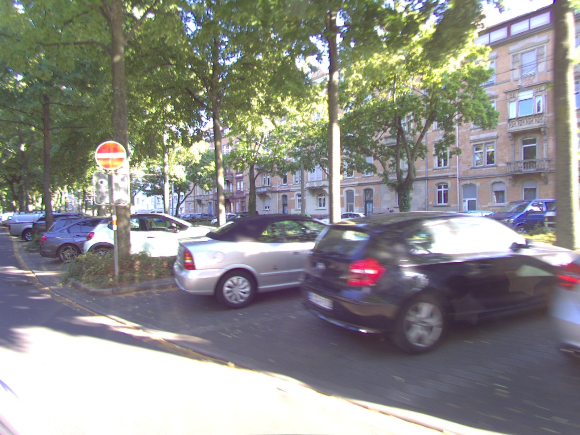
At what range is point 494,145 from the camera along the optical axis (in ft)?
105

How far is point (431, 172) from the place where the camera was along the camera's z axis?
3680cm

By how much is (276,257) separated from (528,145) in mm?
32631

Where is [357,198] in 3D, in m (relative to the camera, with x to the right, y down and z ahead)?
(8.22, -2.31, 44.26)

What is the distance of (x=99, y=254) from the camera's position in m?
9.64

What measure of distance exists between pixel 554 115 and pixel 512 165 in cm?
2784

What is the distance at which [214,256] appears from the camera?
5.44m

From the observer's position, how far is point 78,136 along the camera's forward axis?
21.4m

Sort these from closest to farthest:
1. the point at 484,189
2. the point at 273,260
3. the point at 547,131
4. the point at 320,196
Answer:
the point at 273,260 < the point at 547,131 < the point at 484,189 < the point at 320,196

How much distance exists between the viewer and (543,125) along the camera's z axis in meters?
28.6

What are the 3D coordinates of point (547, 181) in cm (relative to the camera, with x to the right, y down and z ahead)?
(2091, -288, 2916)

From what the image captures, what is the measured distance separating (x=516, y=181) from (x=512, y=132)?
4.04 meters

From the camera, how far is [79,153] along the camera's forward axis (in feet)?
69.4

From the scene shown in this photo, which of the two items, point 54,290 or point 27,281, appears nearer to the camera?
point 54,290

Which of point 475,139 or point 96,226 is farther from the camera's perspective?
point 475,139

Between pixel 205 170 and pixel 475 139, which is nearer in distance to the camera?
pixel 475 139

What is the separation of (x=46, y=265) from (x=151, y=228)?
12.9ft

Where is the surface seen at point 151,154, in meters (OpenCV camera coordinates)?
(-5.17, -2.30, 13.53)

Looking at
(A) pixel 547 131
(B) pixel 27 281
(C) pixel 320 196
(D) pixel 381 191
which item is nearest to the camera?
(B) pixel 27 281

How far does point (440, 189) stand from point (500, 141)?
8773 millimetres

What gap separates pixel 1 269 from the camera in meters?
11.6

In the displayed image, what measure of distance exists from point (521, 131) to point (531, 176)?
3.74 meters

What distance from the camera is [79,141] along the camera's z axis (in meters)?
21.8
